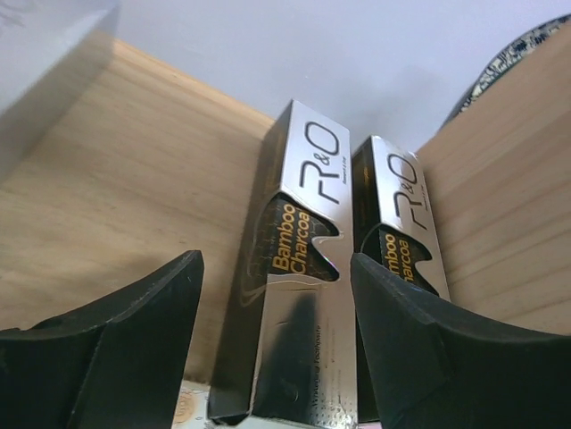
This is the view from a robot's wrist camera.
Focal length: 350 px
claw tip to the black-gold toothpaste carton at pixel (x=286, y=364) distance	1.6 inches
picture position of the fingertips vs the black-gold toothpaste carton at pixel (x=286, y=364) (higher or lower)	higher
